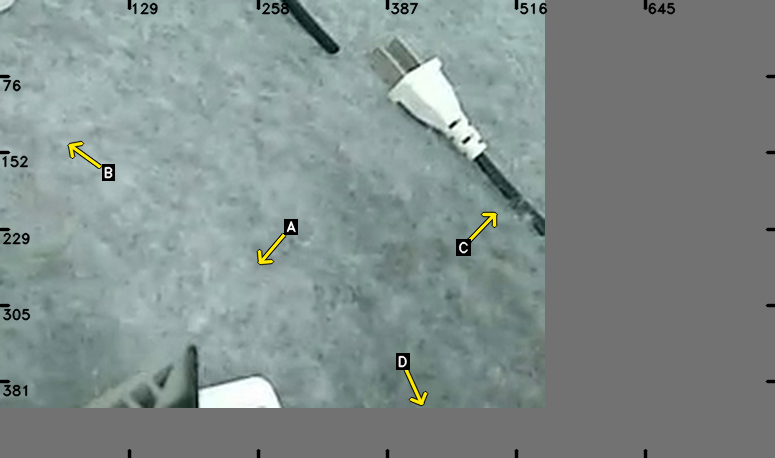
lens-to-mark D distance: 23 cm
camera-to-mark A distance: 23 cm
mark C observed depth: 28 cm
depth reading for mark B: 22 cm
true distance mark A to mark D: 6 cm
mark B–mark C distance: 13 cm
